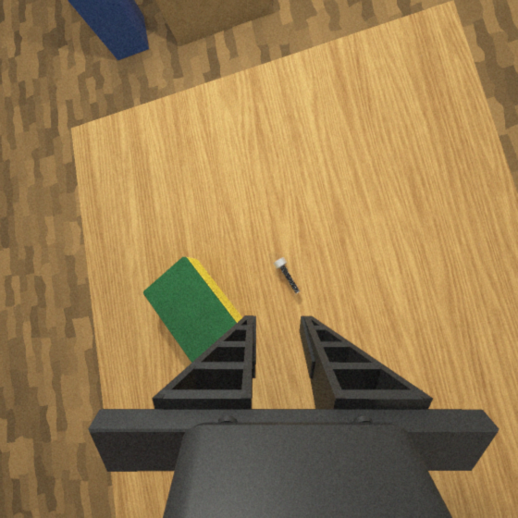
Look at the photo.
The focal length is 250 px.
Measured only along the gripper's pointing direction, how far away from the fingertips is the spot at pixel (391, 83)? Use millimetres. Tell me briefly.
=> About 274 mm along the axis.
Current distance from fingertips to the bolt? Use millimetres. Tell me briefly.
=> My estimate: 184 mm.
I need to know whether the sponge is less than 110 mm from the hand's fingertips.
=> No.
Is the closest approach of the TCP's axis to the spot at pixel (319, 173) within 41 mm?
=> No.
